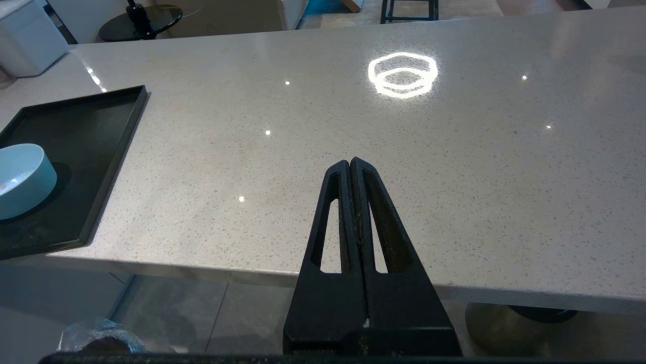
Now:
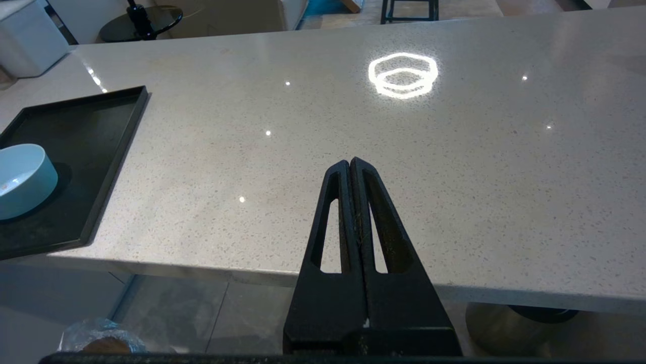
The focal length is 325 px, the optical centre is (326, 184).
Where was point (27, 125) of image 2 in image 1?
[26, 124]
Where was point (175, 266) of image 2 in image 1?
[174, 266]
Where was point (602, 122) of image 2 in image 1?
[602, 122]
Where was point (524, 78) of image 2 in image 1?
[524, 77]
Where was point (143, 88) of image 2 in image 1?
[142, 87]
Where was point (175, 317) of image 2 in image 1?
[175, 316]
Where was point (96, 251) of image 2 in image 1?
[95, 251]
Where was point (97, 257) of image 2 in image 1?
[96, 257]
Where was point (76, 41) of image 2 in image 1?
[76, 41]
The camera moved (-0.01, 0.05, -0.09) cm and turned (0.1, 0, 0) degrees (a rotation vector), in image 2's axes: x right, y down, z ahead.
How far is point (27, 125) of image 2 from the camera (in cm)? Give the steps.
Match in image 1: (26, 124)
Lens distortion: small
Corrected for the turn = (26, 124) rotated by (-0.1, 0, 0) degrees = (26, 125)
Parallax in x = 26 − 27 = -1 px, too small to triangulate
Depth by eye ≈ 59.0 cm
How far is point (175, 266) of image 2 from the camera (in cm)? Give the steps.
Match in image 1: (174, 266)
Lens distortion: small
Corrected for the turn = (174, 266) rotated by (-0.1, 0, 0) degrees = (174, 267)
Parallax in x = 174 − 175 = -1 px, too small to triangulate
Depth by eye ≈ 36.5 cm
